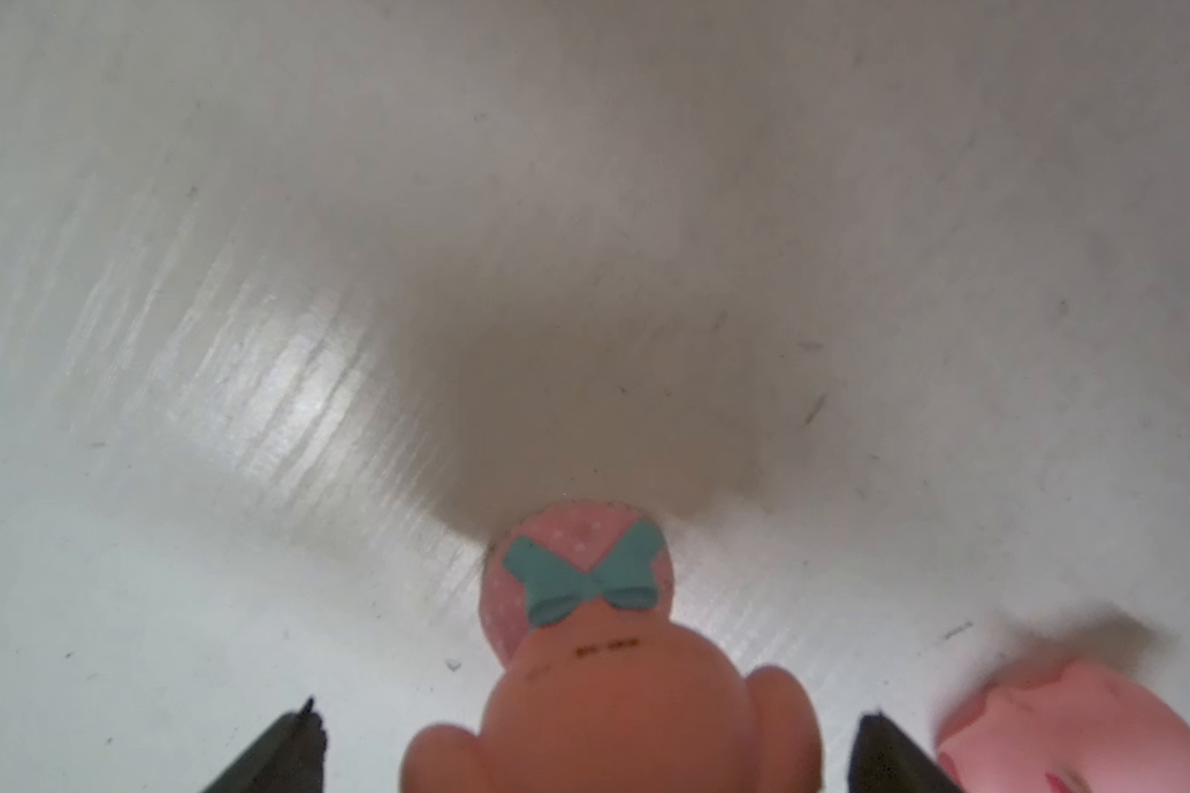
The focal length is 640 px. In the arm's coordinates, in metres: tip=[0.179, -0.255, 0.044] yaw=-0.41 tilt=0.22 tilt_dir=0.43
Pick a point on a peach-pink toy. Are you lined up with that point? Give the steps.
Peach-pink toy: at (614, 769)
Spot straight below the gripper: (585, 749)
Error right in the image ≈ 0.001 m
Error up in the image ≈ 0.012 m, ignoring height (the point only appears below the landing spot because of the viewpoint)
Image right, in the arm's axes = (cos(yaw), sin(yaw)) = (cos(-0.41), sin(-0.41)) = (0.917, -0.399)
Image up, in the arm's axes = (-sin(yaw), cos(yaw)) = (0.399, 0.917)
Move = error right × image right + error up × image up = 0.001 × (0.917, -0.399) + 0.012 × (0.399, 0.917) = (0.006, 0.011) m
Target = tip + move = (0.179, -0.255) + (0.006, 0.011) = (0.185, -0.244) m
Length of the move = √(0.006² + 0.011²) = 0.013 m
Lined up (within 0.02 m)? 0.013 < 0.02, so yes
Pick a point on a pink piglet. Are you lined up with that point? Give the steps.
Pink piglet: at (1080, 769)
Spot straight below the gripper: (585, 749)
Error right in the image ≈ 0.097 m
Error up in the image ≈ -0.025 m
Image right, in the arm's axes = (cos(yaw), sin(yaw)) = (cos(-0.41), sin(-0.41)) = (0.917, -0.399)
Image up, in the arm's axes = (-sin(yaw), cos(yaw)) = (0.399, 0.917)
Move = error right × image right + error up × image up = 0.097 × (0.917, -0.399) + (-0.025) × (0.399, 0.917) = (0.079, -0.062) m
Target = tip + move = (0.179, -0.255) + (0.079, -0.062) = (0.258, -0.317) m
Length of the move = √(0.079² + (-0.062)²) = 0.100 m
Lined up (within 0.02 m)? 0.100 ≥ 0.02, so no
